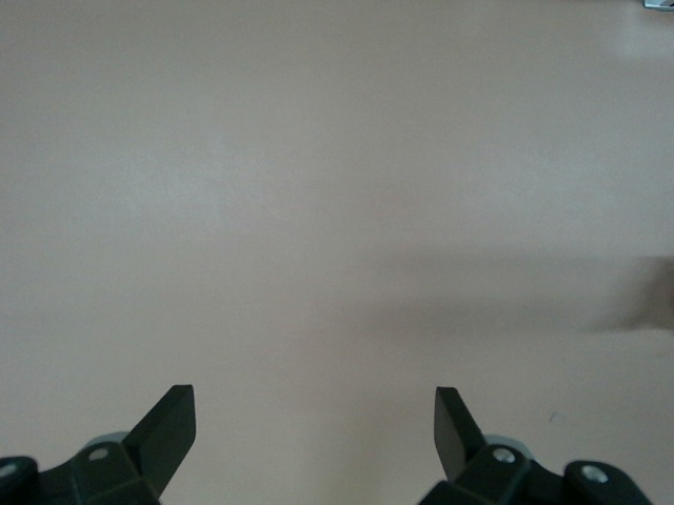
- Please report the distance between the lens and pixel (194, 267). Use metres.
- 0.622 metres
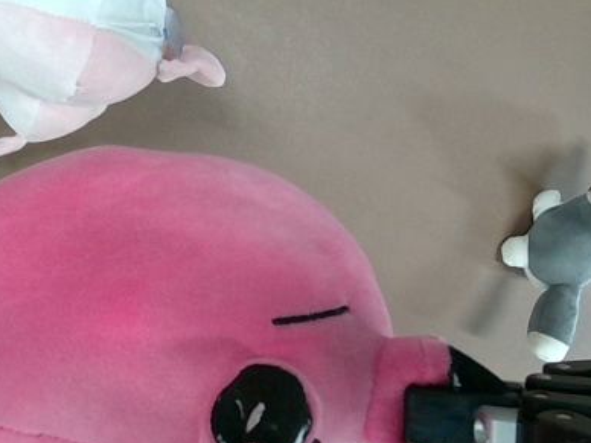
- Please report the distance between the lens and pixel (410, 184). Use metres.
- 0.642 metres
